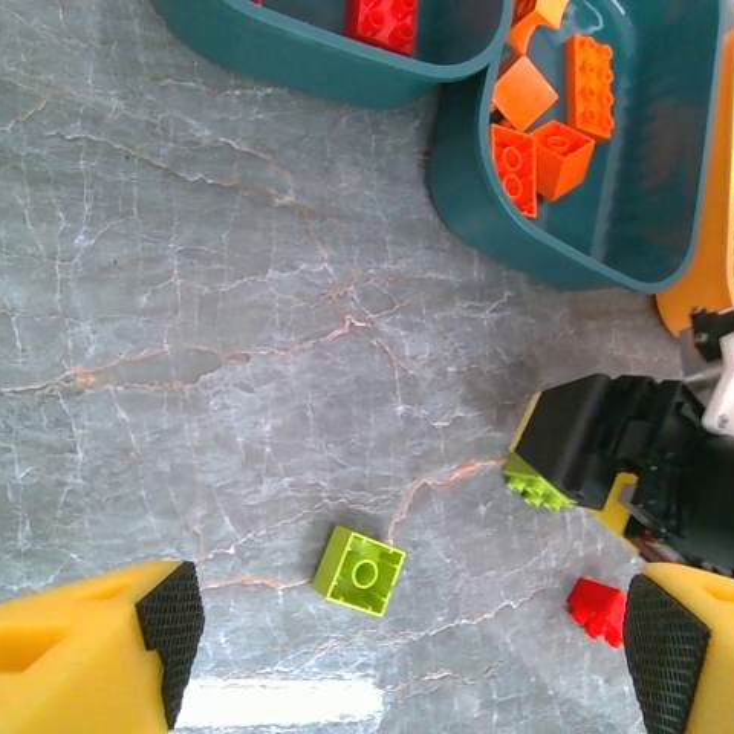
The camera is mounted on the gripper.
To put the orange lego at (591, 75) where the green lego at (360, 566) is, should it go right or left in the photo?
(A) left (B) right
(A) left

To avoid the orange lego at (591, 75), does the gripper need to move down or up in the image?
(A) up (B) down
(B) down

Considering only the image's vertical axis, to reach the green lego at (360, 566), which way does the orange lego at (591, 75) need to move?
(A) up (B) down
(B) down

